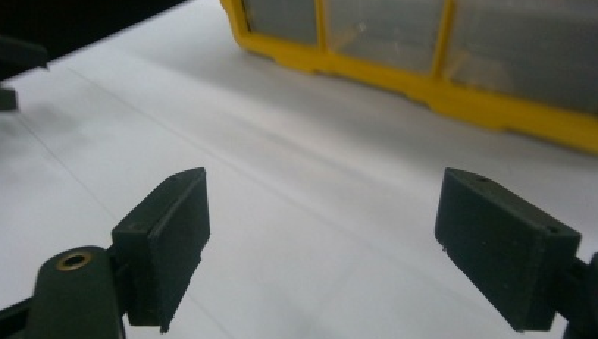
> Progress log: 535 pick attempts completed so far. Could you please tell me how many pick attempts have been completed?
535 pick attempts
> how far away is the surface at x=152, y=104 from the camera in this shot
I need it in cm.
35.9 centimetres
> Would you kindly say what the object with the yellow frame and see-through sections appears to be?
A compartment organiser case
> Please tell me the depth of the surface at x=315, y=106 as seen from the camera. I need it in cm.
32.0 centimetres
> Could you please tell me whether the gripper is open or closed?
It is open
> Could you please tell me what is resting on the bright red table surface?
The surface is actually white rather than red, and a yellow-framed case with clear panels is resting on it.
